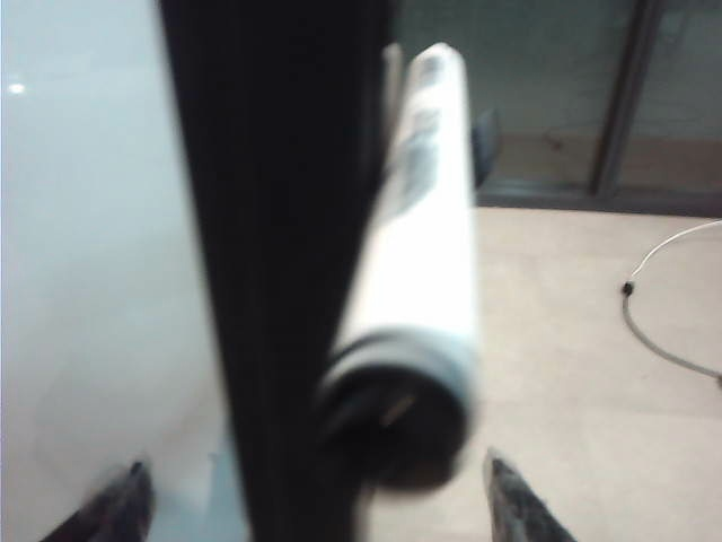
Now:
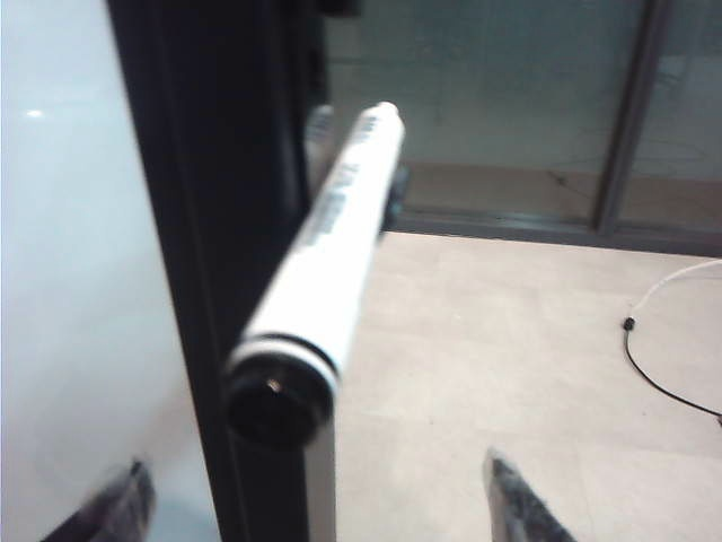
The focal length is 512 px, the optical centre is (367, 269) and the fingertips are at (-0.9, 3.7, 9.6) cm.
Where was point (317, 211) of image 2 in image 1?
[400, 170]
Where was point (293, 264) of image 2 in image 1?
[386, 240]
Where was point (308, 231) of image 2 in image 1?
[394, 196]
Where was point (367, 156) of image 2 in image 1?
[443, 99]
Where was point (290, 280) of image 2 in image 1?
[386, 260]
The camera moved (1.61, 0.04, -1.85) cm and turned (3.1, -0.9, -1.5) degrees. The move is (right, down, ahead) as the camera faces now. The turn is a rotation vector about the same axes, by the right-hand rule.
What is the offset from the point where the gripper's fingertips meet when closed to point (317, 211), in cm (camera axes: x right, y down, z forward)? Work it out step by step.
Same point in image 1: (400, 170)
Lens distortion: small
With the camera's turn undone = (400, 170) rotated by (-3.1, 0.9, 1.5) degrees = (410, 199)
Shift in x = 410 − 317 = 93 px
Pixels from centre = 410 − 367 = 43 px
Depth = (focal length × move right − pixels from centre × move ahead) / shift = (512 × 1.61 − 43 × (-1.85)) / 93 = (824.32 − (-79.55)) / 93 = 903.87 / 93 = 9.7 cm
Right of the camera = (x − centre x) × depth / focal length = (317 − 367) × 9.7 / 512 = -0.9 cm
Down from the camera = (y − centre y) × depth / focal length = (211 − 269) × 9.7 / 512 = -1.1 cm
Offset = (right, down, depth) − fingertips = (-0.9, -1.1, 9.7) − (-0.9, 3.7, 9.6) = (0.0, -4.8, 0.1) cm
If I closed now, would that point be between the fingertips? no
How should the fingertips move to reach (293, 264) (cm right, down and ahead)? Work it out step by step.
Same point in image 1: (386, 240)
Lens distortion: small
With the camera's turn undone = (386, 240) rotated by (-3.1, 0.9, 1.5) degrees = (394, 268)
Shift in x = 394 − 293 = 101 px
Pixels from centre = 394 − 367 = 27 px
Depth = (focal length × move right − pixels from centre × move ahead) / shift = (512 × 1.61 − 27 × (-1.85)) / 101 = (824.32 − (-49.95)) / 101 = 874.27 / 101 = 8.7 cm
Right of the camera = (x − centre x) × depth / focal length = (293 − 367) × 8.7 / 512 = -1.3 cm
Down from the camera = (y − centre y) × depth / focal length = (264 − 269) × 8.7 / 512 = -0.1 cm
Offset = (right, down, depth) − fingertips = (-1.3, -0.1, 8.7) − (-0.9, 3.7, 9.6) = (-0.4, -3.8, -0.9) cm
If I closed now, would that point be between the fingertips? no
